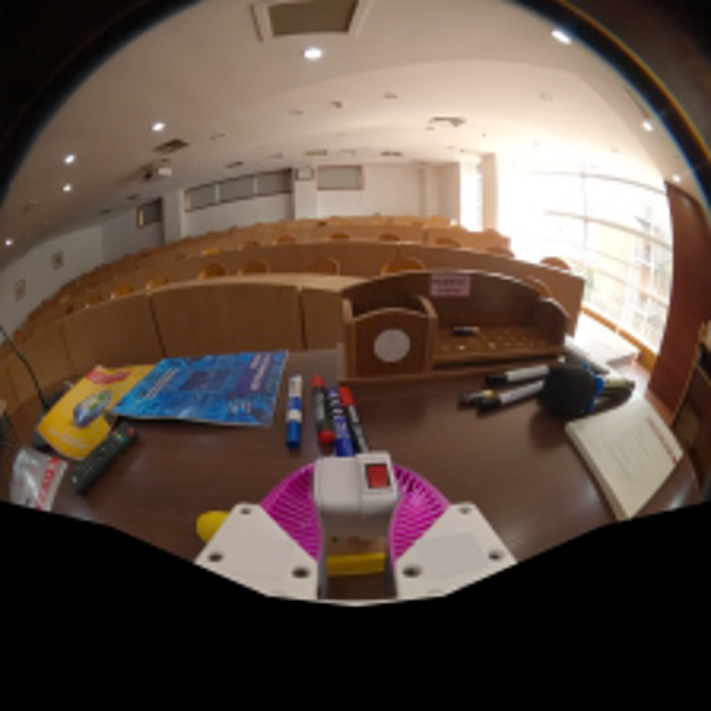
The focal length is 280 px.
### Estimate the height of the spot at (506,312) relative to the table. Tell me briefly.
Its height is 7.1 centimetres.

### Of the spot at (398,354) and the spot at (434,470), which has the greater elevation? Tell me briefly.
It's the spot at (398,354).

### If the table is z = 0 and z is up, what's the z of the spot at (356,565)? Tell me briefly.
Its height is 2.2 centimetres.

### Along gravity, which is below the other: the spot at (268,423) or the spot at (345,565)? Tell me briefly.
It's the spot at (268,423).

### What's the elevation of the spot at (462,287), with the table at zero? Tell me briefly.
Its height is 11.8 centimetres.

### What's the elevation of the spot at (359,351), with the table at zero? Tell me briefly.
It's 5.3 centimetres up.

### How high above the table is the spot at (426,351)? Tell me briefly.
It's 4.9 centimetres up.

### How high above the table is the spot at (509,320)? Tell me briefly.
It's 5.4 centimetres up.

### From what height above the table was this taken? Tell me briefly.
It's 22.6 centimetres up.

